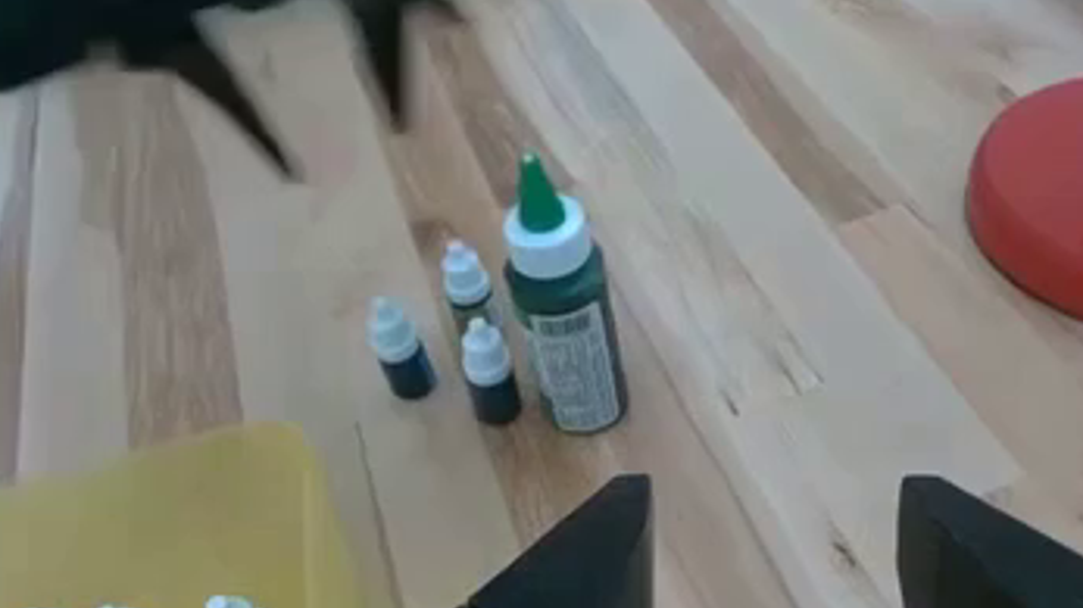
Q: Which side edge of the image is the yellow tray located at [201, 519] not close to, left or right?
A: Right
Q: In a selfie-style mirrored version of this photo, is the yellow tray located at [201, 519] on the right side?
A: Yes
